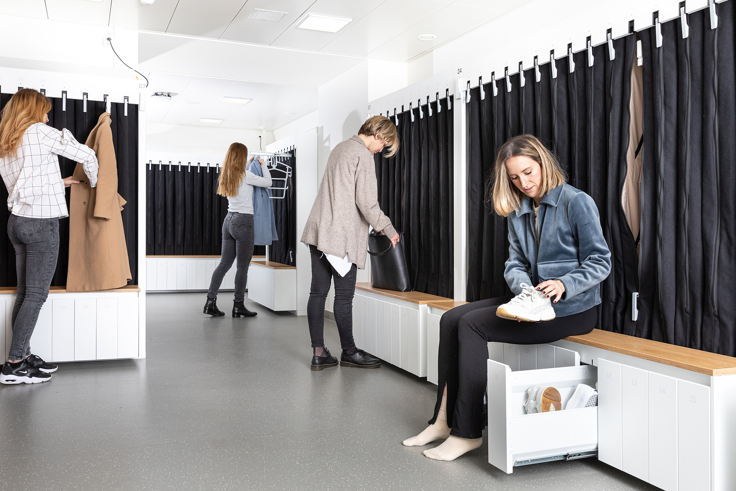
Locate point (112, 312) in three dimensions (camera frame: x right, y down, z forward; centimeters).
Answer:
(-162, 42, 373)

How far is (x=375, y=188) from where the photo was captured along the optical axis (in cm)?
354

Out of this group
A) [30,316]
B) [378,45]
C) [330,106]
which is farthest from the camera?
[330,106]

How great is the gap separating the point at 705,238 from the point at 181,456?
2100 millimetres

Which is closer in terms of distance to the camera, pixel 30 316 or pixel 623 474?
pixel 623 474

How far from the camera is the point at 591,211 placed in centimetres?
222

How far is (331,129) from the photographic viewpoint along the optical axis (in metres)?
5.73

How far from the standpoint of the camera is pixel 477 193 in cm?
338

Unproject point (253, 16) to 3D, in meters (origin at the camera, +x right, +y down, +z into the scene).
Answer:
(-0.79, -1.59, 4.09)

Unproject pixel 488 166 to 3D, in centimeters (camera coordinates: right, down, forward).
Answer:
(68, -45, 335)

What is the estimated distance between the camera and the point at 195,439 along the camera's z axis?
243 centimetres

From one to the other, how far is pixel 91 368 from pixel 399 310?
200 centimetres

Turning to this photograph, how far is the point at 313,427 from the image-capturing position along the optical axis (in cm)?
260

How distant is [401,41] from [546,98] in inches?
78.8

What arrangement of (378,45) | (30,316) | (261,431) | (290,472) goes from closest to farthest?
(290,472) → (261,431) → (30,316) → (378,45)

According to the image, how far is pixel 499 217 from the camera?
3.16 meters

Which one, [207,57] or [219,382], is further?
[207,57]

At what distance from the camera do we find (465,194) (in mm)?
3524

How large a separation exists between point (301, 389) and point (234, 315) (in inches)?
115

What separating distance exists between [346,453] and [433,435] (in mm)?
364

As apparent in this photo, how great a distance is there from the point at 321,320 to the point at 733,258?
2269 millimetres

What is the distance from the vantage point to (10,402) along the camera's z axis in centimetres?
293
